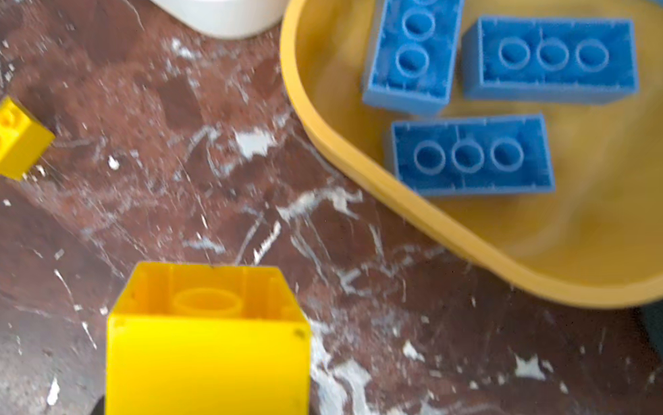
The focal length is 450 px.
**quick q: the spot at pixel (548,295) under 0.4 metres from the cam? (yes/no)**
yes

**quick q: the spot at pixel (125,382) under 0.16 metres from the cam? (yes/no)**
yes

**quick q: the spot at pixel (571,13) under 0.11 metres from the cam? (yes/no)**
no

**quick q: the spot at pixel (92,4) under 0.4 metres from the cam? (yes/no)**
yes

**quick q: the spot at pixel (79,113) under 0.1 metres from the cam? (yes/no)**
no

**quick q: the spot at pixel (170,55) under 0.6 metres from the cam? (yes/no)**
yes

